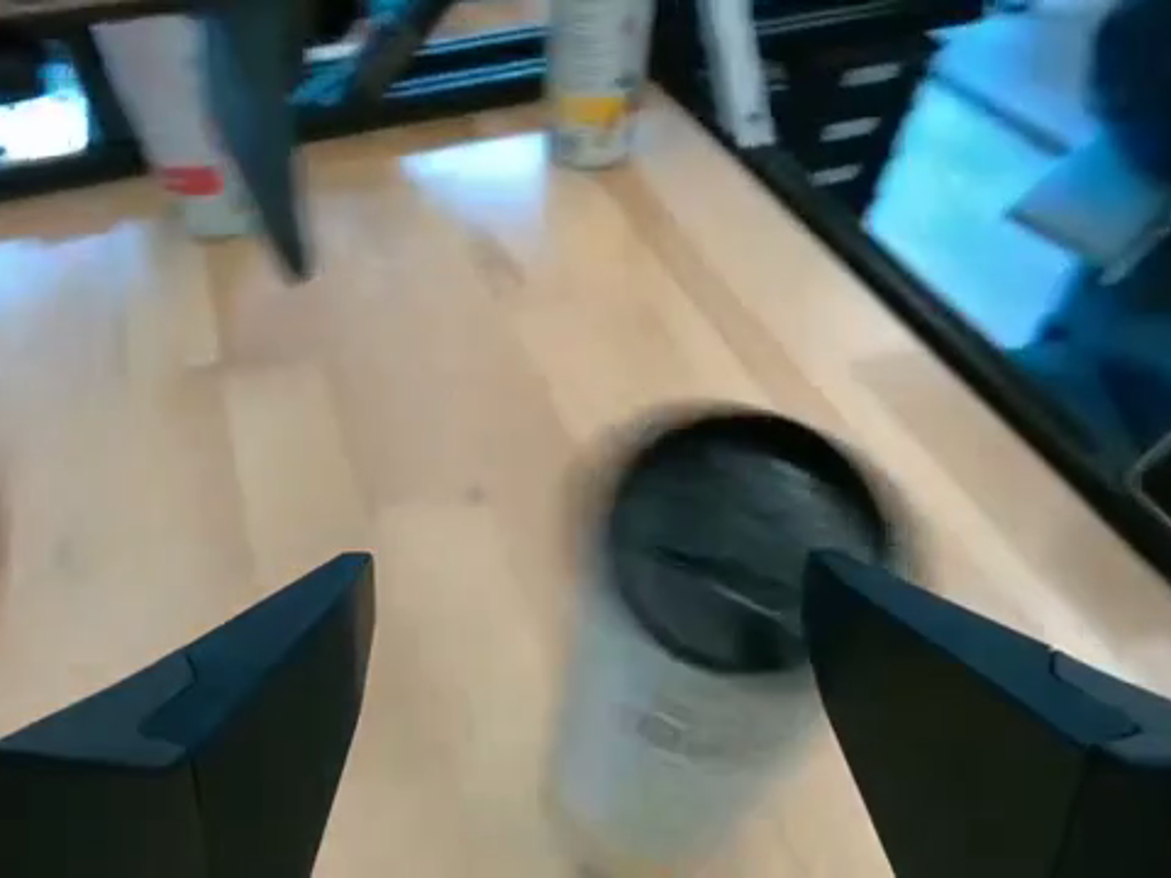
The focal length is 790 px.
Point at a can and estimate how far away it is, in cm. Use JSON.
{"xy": [598, 35], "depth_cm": 43.0}
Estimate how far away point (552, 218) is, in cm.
46.0
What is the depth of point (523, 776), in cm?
25.7
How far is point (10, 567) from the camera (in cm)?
30.9
